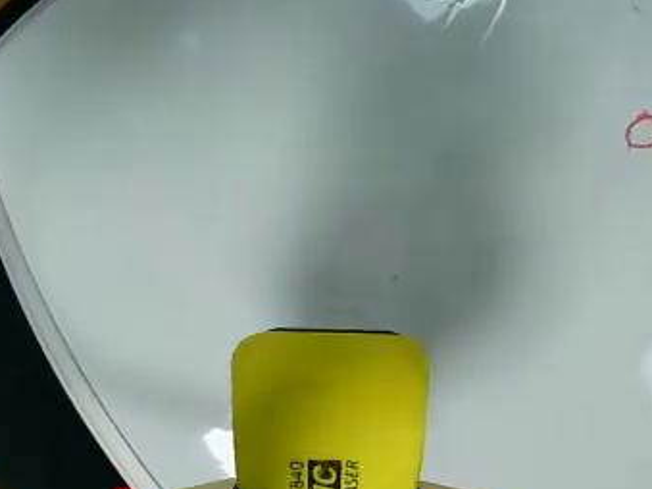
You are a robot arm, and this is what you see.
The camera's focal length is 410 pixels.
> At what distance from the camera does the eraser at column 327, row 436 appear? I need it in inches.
It's about 3.3 in away.
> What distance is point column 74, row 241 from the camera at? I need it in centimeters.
The depth is 18.7 cm.
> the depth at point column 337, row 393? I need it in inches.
3.4 in, roughly.
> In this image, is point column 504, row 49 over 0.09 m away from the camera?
yes
